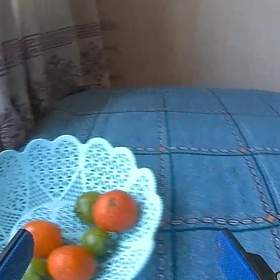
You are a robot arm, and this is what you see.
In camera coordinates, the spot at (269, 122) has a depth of 39.2 cm.
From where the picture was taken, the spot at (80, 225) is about 21.4 cm away.
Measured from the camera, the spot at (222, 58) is 108.7 cm away.
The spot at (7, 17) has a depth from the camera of 28.6 cm.
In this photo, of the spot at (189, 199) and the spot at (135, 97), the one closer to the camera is the spot at (189, 199).
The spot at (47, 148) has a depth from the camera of 26.0 cm.
